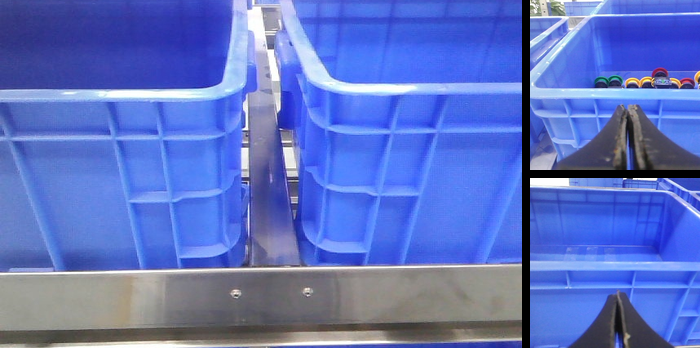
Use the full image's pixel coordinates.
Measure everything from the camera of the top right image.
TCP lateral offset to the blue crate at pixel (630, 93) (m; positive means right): 0.004
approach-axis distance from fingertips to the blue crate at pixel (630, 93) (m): 0.051
